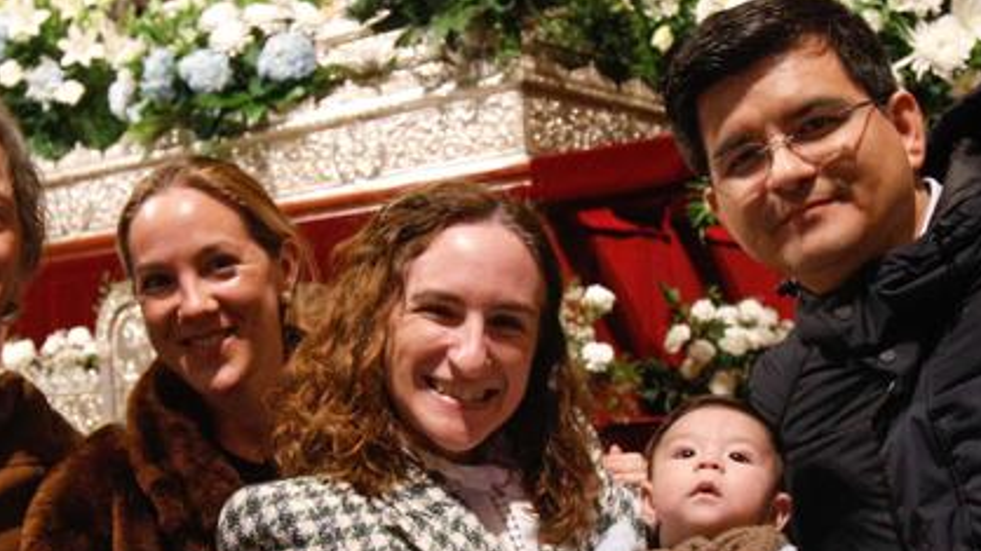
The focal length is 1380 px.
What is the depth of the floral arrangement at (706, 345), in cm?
310.0
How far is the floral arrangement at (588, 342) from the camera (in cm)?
289.6
